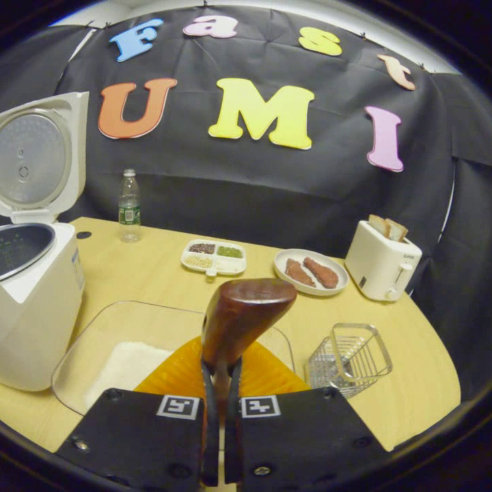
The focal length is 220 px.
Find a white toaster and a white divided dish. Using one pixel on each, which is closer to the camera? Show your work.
White toaster: pixel (383, 261), depth ≈ 39.7 cm
White divided dish: pixel (214, 257), depth ≈ 56.0 cm
Comparison: 39.7 < 56.0
Closer to the camera: white toaster
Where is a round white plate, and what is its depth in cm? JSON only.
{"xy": [311, 272], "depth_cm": 53.8}
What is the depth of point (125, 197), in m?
0.545
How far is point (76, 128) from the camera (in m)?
0.217
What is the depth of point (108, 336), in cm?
28.8
